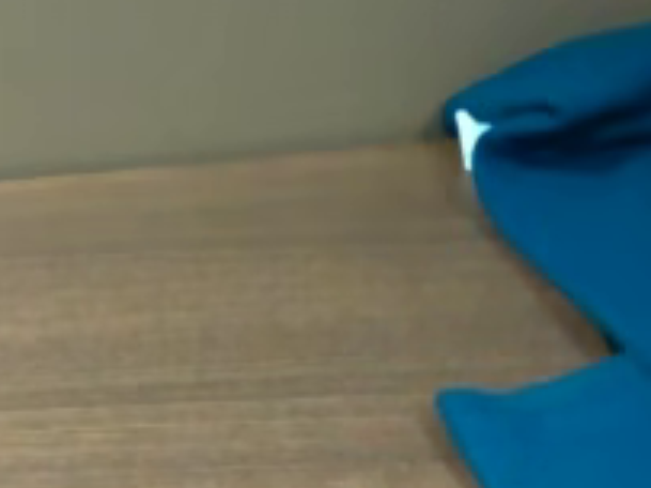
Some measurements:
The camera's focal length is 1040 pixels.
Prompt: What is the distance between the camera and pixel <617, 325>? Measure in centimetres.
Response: Around 44.2 cm.

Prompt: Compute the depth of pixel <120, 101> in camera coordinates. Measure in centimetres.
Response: Around 60.3 cm.

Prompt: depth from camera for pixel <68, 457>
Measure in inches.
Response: Around 15.5 in.

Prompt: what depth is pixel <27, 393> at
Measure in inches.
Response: Around 16.9 in.

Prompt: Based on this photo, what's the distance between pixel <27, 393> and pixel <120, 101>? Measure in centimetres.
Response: Around 22.9 cm.

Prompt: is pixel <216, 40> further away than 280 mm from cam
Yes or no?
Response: Yes.

